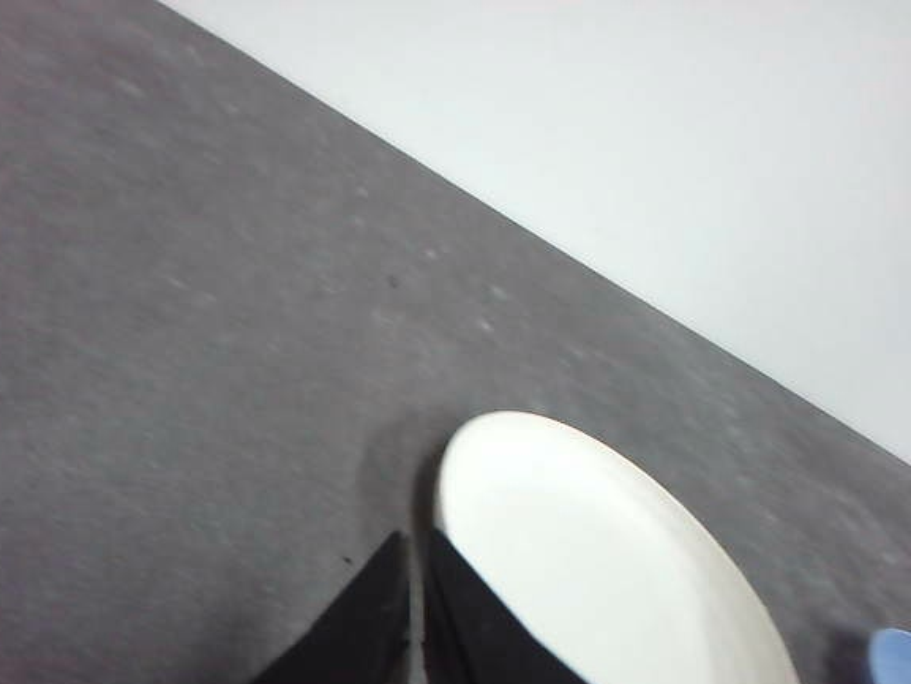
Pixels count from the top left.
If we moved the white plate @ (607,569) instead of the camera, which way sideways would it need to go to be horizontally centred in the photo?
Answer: left
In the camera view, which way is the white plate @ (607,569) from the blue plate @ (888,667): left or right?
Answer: left
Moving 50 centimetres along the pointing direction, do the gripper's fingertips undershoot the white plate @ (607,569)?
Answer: no
